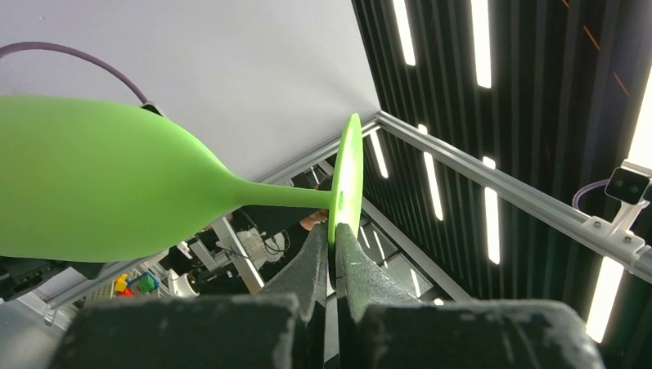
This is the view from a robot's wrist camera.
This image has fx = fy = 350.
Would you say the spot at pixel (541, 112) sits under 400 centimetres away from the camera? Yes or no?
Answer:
yes
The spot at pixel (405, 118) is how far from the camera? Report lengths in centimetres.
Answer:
The spot at pixel (405, 118) appears at a camera distance of 328.8 centimetres.
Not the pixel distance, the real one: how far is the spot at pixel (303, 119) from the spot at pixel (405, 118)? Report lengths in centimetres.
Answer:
From the spot at pixel (303, 119) to the spot at pixel (405, 118) it is 256.6 centimetres.
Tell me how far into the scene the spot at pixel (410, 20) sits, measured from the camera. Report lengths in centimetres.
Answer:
The distance between the lens and the spot at pixel (410, 20) is 247.7 centimetres.
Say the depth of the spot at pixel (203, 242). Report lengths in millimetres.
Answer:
The spot at pixel (203, 242) has a depth from the camera of 1071 millimetres.
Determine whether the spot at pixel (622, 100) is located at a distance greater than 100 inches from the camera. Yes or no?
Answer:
no
